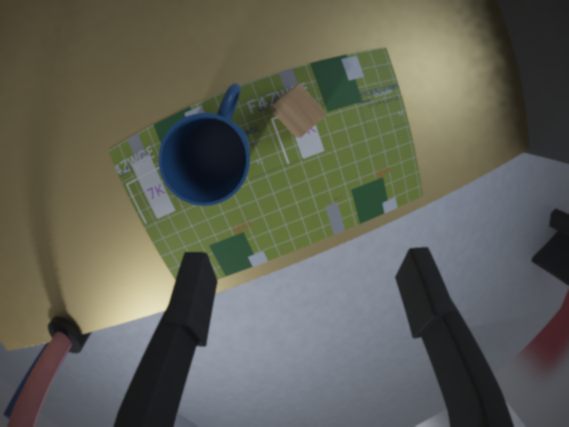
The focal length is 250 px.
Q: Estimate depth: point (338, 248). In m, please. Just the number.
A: 1.228
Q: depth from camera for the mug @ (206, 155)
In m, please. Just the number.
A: 0.288
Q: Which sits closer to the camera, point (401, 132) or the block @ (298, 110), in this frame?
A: block @ (298, 110)
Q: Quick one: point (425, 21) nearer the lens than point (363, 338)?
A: yes
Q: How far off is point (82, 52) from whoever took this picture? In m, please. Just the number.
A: 0.216
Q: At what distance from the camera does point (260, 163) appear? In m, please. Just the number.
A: 0.304
